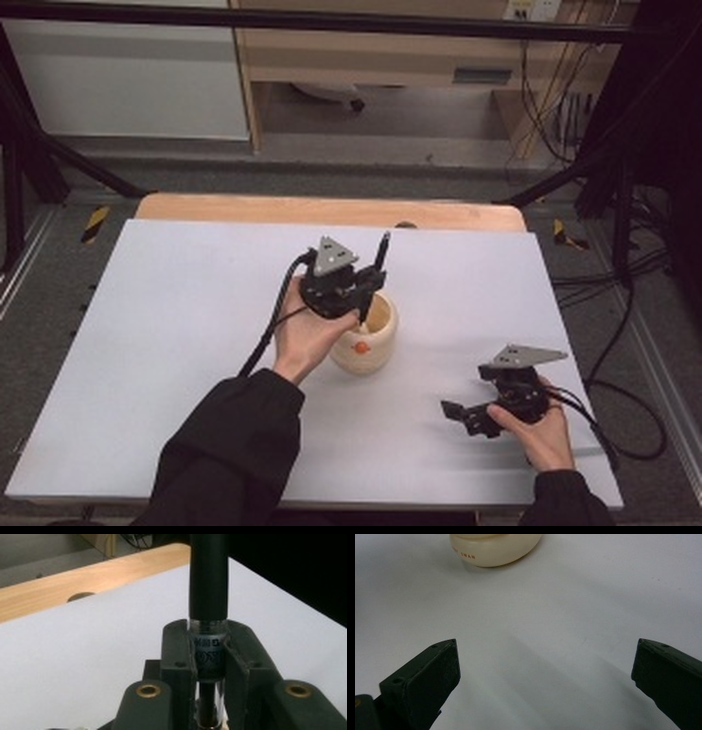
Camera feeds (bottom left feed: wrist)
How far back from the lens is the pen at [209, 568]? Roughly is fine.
3 in
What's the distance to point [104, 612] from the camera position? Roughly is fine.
14 in
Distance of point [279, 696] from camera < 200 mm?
Yes
